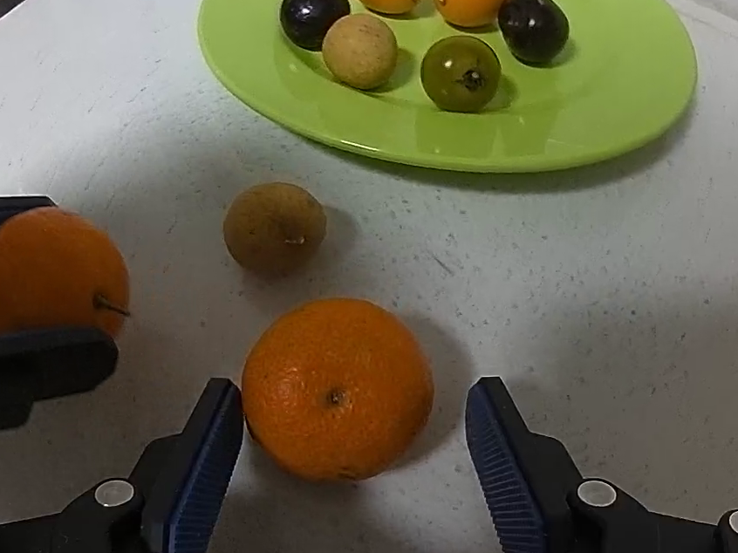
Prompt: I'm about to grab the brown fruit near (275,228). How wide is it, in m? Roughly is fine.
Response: 0.03 metres

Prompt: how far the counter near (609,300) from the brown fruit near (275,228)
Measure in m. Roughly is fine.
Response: 0.10 metres

